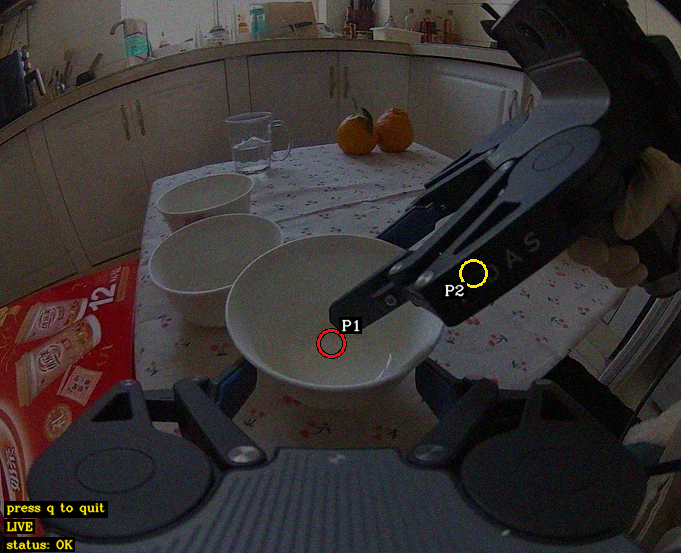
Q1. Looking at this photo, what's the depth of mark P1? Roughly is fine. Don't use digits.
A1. seventeen centimetres

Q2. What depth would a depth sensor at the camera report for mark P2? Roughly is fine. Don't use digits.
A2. eight centimetres

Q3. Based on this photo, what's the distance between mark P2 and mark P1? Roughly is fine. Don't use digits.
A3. ten centimetres

